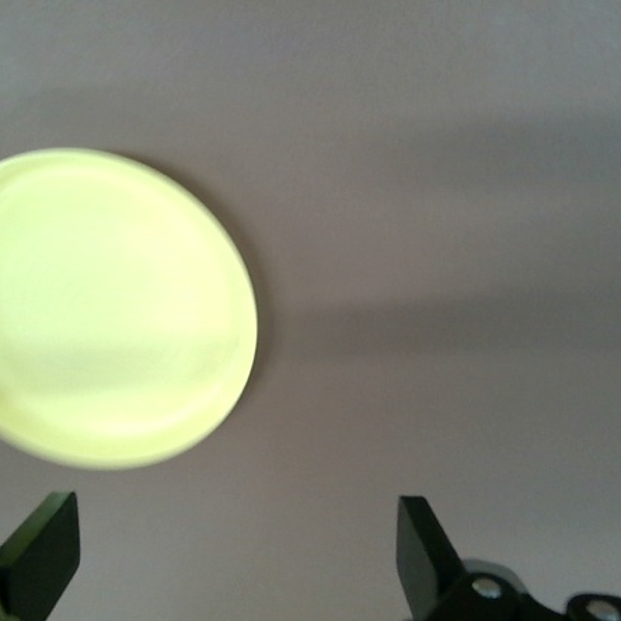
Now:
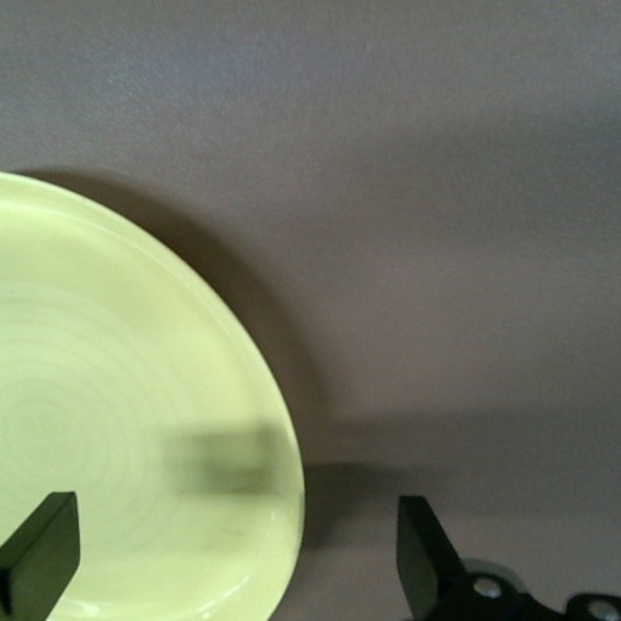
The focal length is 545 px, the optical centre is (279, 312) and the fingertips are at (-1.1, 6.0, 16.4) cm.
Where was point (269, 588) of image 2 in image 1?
[232, 393]
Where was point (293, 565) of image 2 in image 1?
[246, 380]
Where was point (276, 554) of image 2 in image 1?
[237, 375]
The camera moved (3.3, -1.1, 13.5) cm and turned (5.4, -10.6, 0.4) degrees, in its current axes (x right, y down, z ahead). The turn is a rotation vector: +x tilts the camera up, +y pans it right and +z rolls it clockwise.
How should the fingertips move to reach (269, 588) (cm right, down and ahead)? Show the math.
Match in image 1: (232, 393)
Lens distortion: small
Without the rotation = (232, 393) rotated by (-5.4, 10.6, -0.4) degrees = (334, 447)
Disparity in y = 447 - 588 = -141 px
Pixels from centre = 447 - 312 = 135 px
Depth = (focal length * move down - pixels from centre * move ahead) / disparity = (545 * (-1.1) - 135 * 13.5) / (-141) = (-599.5 - 1822.5) / (-141) = -2422 / (-141) = 17.2 cm
Right of the camera = (x - centre x) * depth / focal length = (269 - 279) * 17.2 / 545 = -0.3 cm
Down from the camera = (y - centre y) * depth / focal length = (588 - 312) * 17.2 / 545 = 8.7 cm
From the fingertips = (right, down, depth) - fingertips = (-0.3, 8.7, 17.2) - (-1.1, 6.0, 16.4) = (0.8, 2.7, 0.8) cm
Between the fingers? no
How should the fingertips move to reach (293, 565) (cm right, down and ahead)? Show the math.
Match in image 1: (246, 380)
Lens distortion: small
Without the rotation = (246, 380) rotated by (-5.4, 10.6, -0.4) degrees = (348, 434)
Disparity in y = 434 - 565 = -131 px
Pixels from centre = 434 - 312 = 122 px
Depth = (focal length * move down - pixels from centre * move ahead) / disparity = (545 * (-1.1) - 122 * 13.5) / (-131) = (-599.5 - 1647) / (-131) = -2246.5 / (-131) = 17.1 cm
Right of the camera = (x - centre x) * depth / focal length = (293 - 279) * 17.1 / 545 = 0.4 cm
Down from the camera = (y - centre y) * depth / focal length = (565 - 312) * 17.1 / 545 = 7.9 cm
From the fingertips = (right, down, depth) - fingertips = (0.4, 7.9, 17.1) - (-1.1, 6.0, 16.4) = (1.5, 1.9, 0.7) cm
Between the fingers? no
